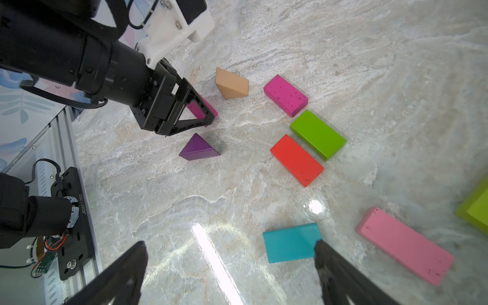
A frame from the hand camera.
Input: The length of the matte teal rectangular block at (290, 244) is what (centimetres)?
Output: 6.0 cm
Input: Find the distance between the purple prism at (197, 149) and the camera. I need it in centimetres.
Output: 24.6 cm
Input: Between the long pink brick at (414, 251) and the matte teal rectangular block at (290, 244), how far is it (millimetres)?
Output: 107 mm
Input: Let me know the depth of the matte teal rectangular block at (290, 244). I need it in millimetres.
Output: 187 mm
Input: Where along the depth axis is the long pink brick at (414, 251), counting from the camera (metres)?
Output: 0.154 m
